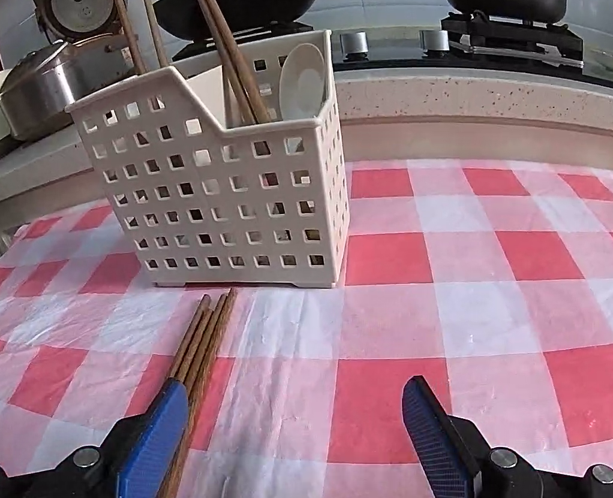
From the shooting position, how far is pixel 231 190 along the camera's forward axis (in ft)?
0.66

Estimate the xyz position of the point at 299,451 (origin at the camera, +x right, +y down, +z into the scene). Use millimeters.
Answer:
(-3, 89, 146)

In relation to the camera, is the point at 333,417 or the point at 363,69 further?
the point at 363,69

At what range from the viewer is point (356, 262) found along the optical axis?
0.826 feet

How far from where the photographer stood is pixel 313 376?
0.18 meters

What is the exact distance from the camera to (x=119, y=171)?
20.4 centimetres

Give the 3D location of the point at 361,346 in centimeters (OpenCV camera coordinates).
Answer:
(2.9, 5.1, 19.1)

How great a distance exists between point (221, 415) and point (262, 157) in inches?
5.17

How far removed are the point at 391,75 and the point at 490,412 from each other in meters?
0.30

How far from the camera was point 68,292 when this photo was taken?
28.2 cm

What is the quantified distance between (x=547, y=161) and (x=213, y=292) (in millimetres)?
373

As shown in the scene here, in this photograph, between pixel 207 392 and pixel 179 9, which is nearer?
pixel 207 392

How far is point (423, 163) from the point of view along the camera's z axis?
1.203ft

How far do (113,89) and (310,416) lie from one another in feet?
0.65

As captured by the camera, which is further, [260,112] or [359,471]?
[260,112]

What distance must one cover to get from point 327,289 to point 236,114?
0.432 ft

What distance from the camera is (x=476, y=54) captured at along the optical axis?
45.7 cm

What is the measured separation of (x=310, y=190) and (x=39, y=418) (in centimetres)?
21.9

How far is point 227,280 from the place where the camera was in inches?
9.63

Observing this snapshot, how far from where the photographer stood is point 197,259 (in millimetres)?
237

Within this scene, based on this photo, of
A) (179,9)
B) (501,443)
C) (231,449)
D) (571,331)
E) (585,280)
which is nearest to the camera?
(501,443)

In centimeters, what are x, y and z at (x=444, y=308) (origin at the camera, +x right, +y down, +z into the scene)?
(8.1, 3.3, 20.3)

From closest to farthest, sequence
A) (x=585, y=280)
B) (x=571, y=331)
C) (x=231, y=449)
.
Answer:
(x=231, y=449), (x=571, y=331), (x=585, y=280)
